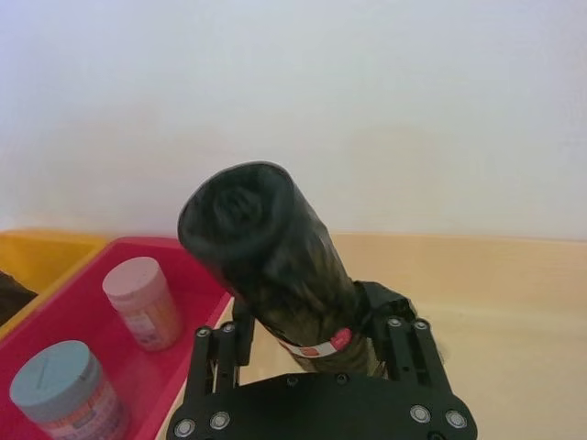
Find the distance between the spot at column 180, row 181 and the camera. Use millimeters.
361 mm
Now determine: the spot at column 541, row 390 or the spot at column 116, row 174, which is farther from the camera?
the spot at column 116, row 174
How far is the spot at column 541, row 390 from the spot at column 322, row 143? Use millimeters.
248 mm
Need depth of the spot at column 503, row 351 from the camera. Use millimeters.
292 mm
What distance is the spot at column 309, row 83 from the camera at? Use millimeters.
271 mm
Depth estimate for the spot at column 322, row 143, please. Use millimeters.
296 mm
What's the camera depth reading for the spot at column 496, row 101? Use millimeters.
240 mm
